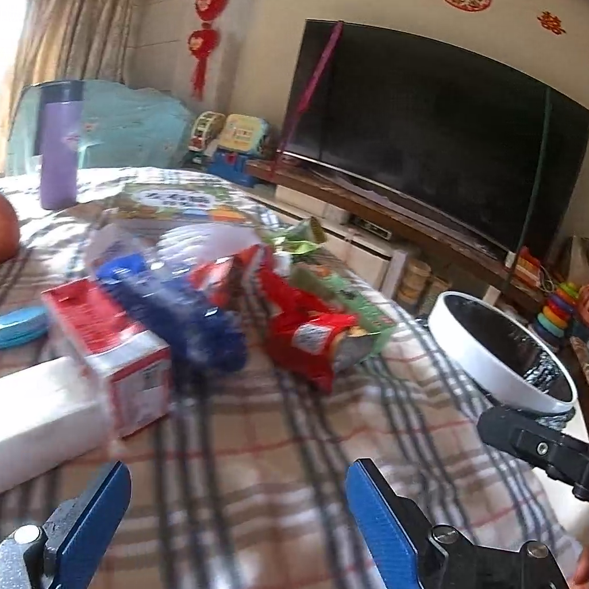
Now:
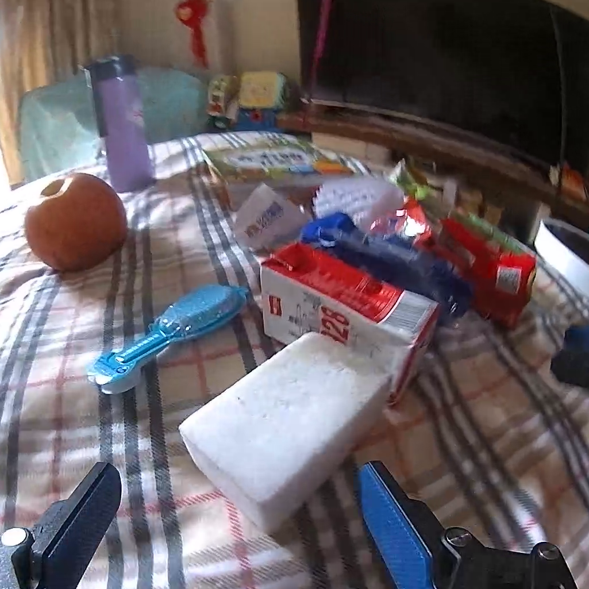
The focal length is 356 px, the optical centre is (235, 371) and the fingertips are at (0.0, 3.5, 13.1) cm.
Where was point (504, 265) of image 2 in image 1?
[314, 322]
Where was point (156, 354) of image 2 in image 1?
out of view
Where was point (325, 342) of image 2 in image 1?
[70, 366]
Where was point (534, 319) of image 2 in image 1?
[364, 387]
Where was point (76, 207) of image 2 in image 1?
out of view
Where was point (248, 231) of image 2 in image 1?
[93, 264]
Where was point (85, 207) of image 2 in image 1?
out of view
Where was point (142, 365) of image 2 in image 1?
out of view
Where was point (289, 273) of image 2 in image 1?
[60, 303]
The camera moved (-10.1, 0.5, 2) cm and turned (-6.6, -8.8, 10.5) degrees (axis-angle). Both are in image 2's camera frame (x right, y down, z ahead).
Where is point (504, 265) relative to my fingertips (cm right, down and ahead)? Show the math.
Same point in image 1: (314, 322)
Lens distortion: too large to triangulate
Depth by eye ~ 16.9 cm
Right of the camera ~ 17.0 cm
Down from the camera ~ -6.7 cm
Offset = (right, down, depth) - fingertips = (17.0, -6.7, 16.9) - (0.0, 3.5, 13.1) = (17.0, -10.2, 3.8) cm
Is that point where the fingertips would close? no
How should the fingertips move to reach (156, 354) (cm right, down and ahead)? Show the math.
Same point in image 1: out of view, so can't triangulate
Depth by eye ~ 18.4 cm
Right of the camera = (x - centre x) * depth / focal length = (156 - 235) * 18.4 / 356 = -4.1 cm
Down from the camera = (y - centre y) * depth / focal length = (354 - 371) * 18.4 / 356 = -0.9 cm
Offset = (right, down, depth) - fingertips = (-4.1, -0.9, 18.4) - (0.0, 3.5, 13.1) = (-4.1, -4.4, 5.3) cm
Is that point where the fingertips would close? no
